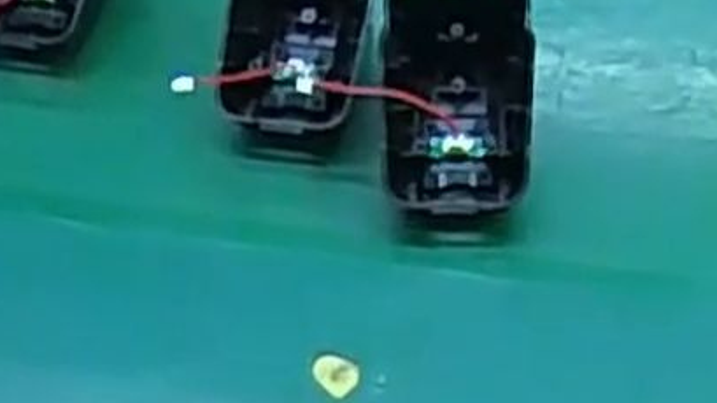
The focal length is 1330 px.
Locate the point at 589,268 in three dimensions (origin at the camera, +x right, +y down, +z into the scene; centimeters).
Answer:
(6.8, 2.0, 38.6)

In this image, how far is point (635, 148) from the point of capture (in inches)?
15.96

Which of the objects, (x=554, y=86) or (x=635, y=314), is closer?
(x=635, y=314)

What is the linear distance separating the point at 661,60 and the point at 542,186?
62 millimetres

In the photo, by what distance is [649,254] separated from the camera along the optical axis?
1.272 ft

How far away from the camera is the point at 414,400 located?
0.349 m

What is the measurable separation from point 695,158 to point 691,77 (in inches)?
1.26

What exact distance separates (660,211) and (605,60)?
0.057 m

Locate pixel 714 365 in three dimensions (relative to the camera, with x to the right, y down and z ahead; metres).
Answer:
(0.097, 0.045, 0.356)

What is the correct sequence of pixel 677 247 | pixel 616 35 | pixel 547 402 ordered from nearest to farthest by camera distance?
pixel 547 402, pixel 677 247, pixel 616 35

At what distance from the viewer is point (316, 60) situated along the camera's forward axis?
425 mm

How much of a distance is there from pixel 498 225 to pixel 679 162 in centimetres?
6.0

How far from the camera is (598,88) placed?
0.417 meters

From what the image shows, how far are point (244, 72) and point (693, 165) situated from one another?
0.140 metres

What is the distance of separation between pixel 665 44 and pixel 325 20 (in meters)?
0.110

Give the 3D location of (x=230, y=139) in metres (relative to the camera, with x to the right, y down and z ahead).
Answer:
(-0.040, -0.020, 0.425)

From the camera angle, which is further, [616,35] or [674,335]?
[616,35]

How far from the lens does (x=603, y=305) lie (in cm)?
37.4

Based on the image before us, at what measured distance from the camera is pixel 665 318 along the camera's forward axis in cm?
36.9

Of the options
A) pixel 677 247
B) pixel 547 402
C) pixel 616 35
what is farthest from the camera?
pixel 616 35

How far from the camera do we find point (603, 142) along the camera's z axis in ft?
1.334

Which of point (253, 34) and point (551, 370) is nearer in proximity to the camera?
point (551, 370)

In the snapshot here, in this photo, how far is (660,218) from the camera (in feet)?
1.289
